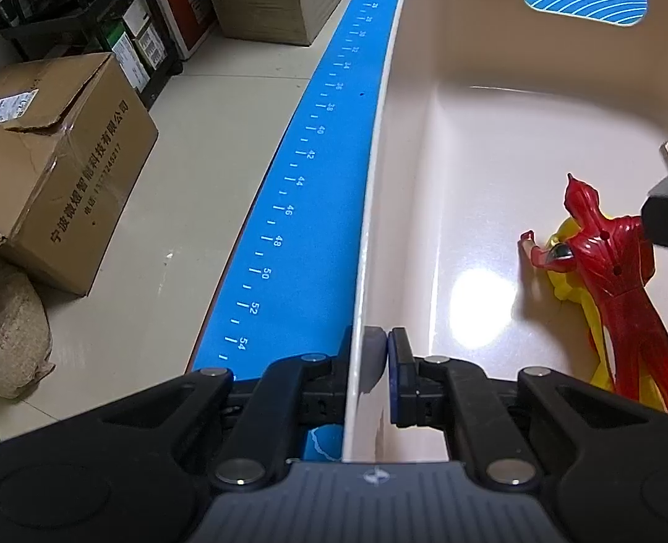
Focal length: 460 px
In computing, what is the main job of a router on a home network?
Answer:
A router directs data between the devices on the home network and the internet.
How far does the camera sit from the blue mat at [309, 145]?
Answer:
26.7 cm
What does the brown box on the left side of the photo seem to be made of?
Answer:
It seems to be made of cardboard.
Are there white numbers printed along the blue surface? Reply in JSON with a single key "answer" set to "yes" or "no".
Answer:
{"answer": "yes"}
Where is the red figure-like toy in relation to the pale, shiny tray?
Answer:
The red figure-like toy is in the pale, shiny tray.
